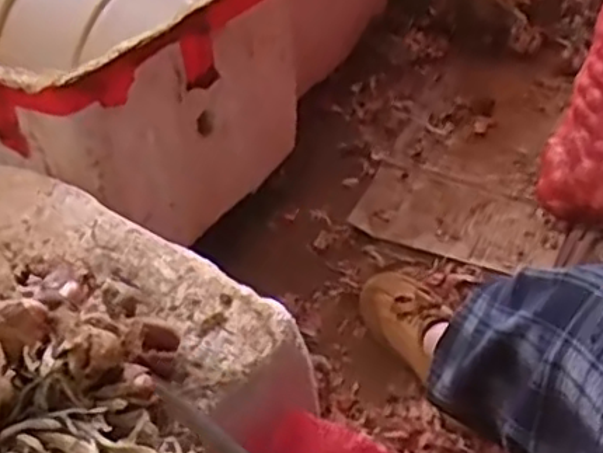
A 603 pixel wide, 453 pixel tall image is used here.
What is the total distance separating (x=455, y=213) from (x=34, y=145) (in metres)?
0.65

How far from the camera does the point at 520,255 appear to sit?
1.17 metres

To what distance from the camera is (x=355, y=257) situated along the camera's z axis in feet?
3.85

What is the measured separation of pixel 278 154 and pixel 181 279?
0.60 m

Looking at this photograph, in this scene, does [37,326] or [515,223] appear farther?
[515,223]

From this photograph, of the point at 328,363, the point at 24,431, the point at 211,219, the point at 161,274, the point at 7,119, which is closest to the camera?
the point at 24,431

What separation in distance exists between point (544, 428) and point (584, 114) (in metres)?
0.80

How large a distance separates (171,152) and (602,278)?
2.057ft

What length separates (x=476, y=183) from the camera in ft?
4.28

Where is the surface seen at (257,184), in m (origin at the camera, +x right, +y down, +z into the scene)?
(-0.069, -0.066, 1.235)

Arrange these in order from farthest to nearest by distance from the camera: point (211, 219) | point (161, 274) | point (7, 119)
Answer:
point (211, 219) → point (7, 119) → point (161, 274)

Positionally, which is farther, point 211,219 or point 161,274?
point 211,219

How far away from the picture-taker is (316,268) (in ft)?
3.85

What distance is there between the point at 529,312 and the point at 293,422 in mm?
222

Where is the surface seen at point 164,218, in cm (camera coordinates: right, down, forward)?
(-18.0, -1.1, 103.9)

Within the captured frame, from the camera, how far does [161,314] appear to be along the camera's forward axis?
26.09 inches

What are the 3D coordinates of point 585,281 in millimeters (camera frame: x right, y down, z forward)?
(187, 36, 509)

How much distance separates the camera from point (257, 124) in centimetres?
118.4

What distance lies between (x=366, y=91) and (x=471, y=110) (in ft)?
0.69

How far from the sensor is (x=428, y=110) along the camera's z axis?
1507mm

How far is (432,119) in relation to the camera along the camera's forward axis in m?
1.47

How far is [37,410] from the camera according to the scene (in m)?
0.49

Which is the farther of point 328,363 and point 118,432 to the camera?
point 328,363
